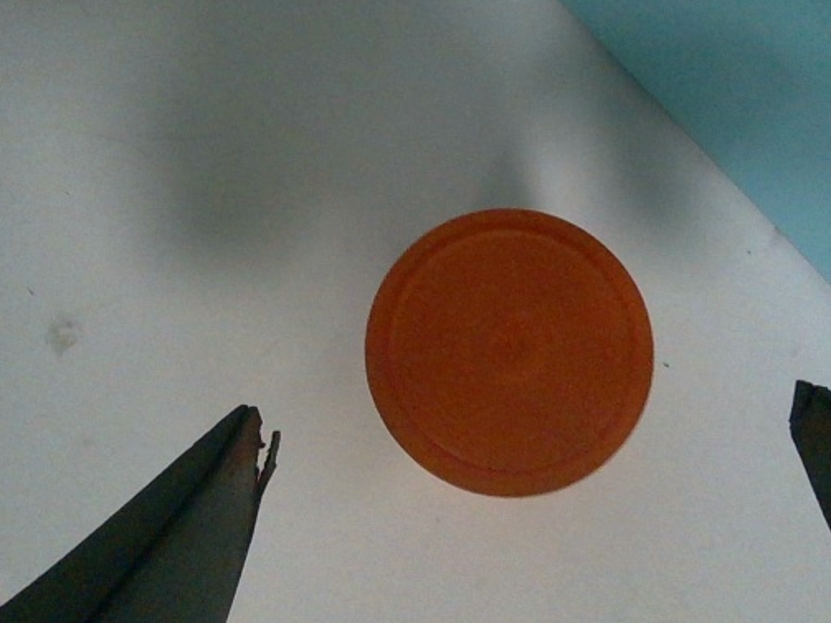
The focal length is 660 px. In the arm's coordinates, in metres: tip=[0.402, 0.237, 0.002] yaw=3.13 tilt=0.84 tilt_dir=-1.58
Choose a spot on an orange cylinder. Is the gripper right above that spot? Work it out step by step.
Orange cylinder: at (511, 349)
Spot straight below the gripper: (498, 412)
Error right in the image ≈ 0.002 m
Error up in the image ≈ 0.009 m
Image right, in the arm's axes = (cos(yaw), sin(yaw)) = (cos(3.13), sin(3.13)) = (-1.000, 0.012)
Image up, in the arm's axes = (-sin(yaw), cos(yaw)) = (-0.012, -1.000)
Move = error right × image right + error up × image up = 0.002 × (-1.000, 0.012) + 0.009 × (-0.012, -1.000) = (-0.002, -0.009) m
Goal = tip + move = (0.402, 0.237) + (-0.002, -0.009) = (0.400, 0.228) m
Distance to move = √((-0.002)² + (-0.009)²) = 0.009 m
Lined up (within 0.02 m)? 0.009 < 0.02, so yes
